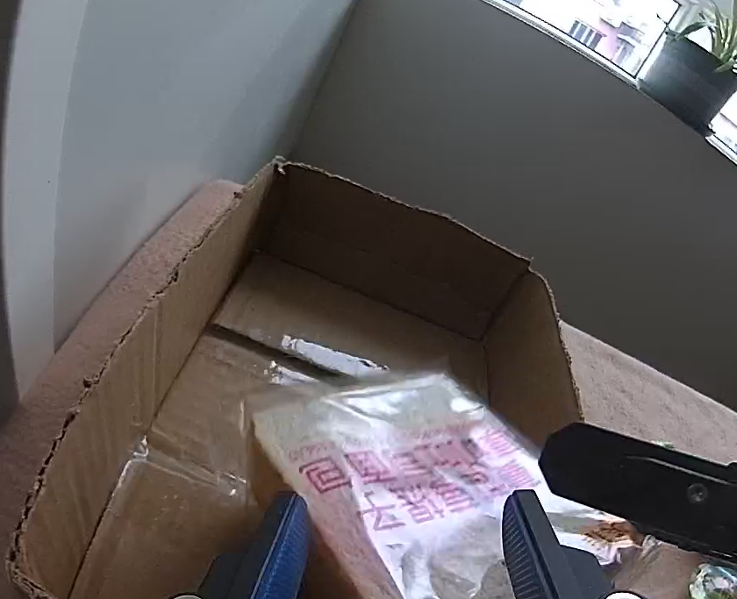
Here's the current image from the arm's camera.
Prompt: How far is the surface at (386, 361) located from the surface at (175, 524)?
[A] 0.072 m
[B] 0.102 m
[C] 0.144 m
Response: C

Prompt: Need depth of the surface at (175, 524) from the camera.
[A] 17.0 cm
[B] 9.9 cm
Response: A

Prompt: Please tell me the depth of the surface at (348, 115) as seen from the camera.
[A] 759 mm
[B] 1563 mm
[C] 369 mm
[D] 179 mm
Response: A

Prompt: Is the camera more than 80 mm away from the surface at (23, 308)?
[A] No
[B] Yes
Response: B

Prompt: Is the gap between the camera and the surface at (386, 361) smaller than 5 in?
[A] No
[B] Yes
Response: A

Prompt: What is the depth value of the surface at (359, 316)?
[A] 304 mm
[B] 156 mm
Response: A

